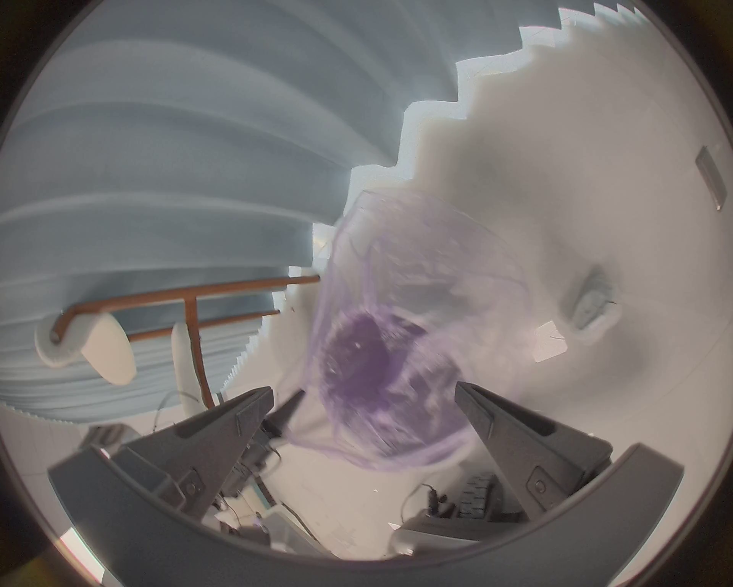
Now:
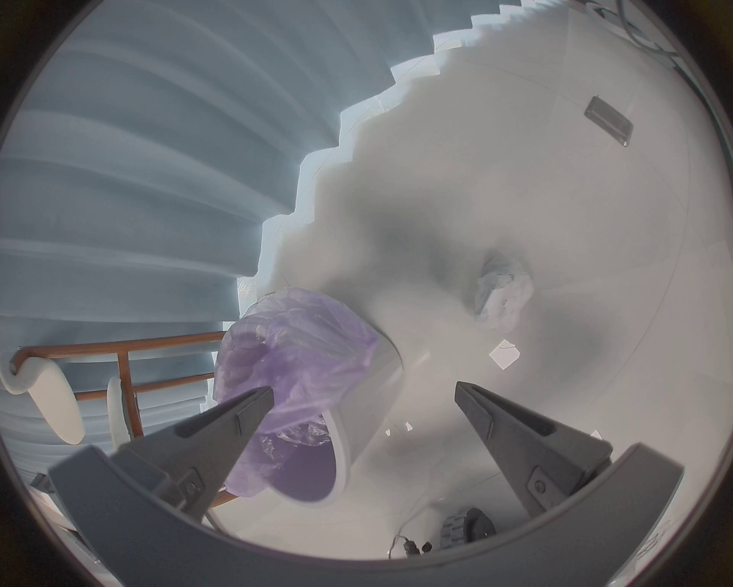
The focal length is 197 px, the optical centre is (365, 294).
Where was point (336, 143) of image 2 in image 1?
[454, 97]
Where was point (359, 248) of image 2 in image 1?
[468, 222]
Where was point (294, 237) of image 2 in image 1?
[387, 190]
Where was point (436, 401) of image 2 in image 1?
[504, 386]
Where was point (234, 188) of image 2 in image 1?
[335, 129]
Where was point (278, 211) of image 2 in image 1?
[374, 160]
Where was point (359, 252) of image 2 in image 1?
[467, 225]
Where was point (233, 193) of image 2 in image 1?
[331, 134]
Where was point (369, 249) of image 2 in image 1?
[479, 225]
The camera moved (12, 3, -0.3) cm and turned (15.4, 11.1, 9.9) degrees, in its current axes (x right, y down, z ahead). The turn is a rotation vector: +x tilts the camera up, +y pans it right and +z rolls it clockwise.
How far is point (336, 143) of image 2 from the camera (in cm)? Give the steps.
Match in image 1: (454, 97)
Lens distortion: too large to triangulate
Depth by eye ≈ 41.8 cm
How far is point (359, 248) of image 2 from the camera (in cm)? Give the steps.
Match in image 1: (468, 222)
Lens distortion: too large to triangulate
Depth by eye ≈ 40.1 cm
